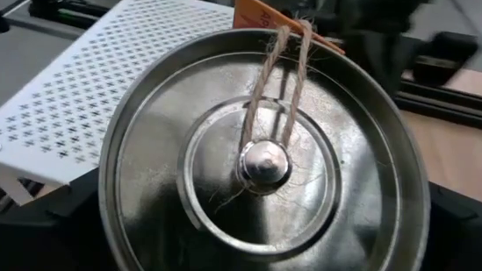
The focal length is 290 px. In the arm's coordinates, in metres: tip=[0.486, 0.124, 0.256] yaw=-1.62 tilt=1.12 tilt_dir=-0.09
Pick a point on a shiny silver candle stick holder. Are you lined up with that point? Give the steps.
Shiny silver candle stick holder: pixel (262, 163)
Spot straight below the gripper: (245, 162)
Gap right in the picture: about -0.002 m
Gap up in the picture: about -0.022 m
Picture right, in the arm's axes = (cos(yaw), sin(yaw)) = (cos(-1.62), sin(-1.62)) = (-0.049, -0.999)
Picture up, in the arm's axes = (-sin(yaw), cos(yaw)) = (0.999, -0.049)
Move = gap right * picture right + gap up * picture up = -0.002 * (-0.049, -0.999) + (-0.022) * (0.999, -0.049) = (-0.022, 0.003) m
Target = tip + move = (0.486, 0.124) + (-0.022, 0.003) = (0.464, 0.127) m
Length of the move = sqrt((-0.022)^2 + 0.003^2) = 0.022 m
Lined up (within 0.02 m)? 0.022 >= 0.02, so no
